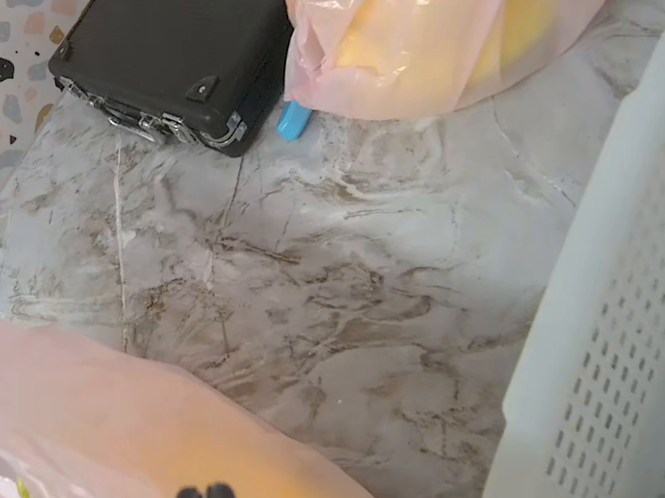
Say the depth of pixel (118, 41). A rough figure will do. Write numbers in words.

five hundred twenty millimetres

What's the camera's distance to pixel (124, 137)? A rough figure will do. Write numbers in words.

five hundred fifty-one millimetres

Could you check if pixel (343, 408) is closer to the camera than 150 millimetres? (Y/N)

N

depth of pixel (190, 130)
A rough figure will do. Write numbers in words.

four hundred fifty-three millimetres

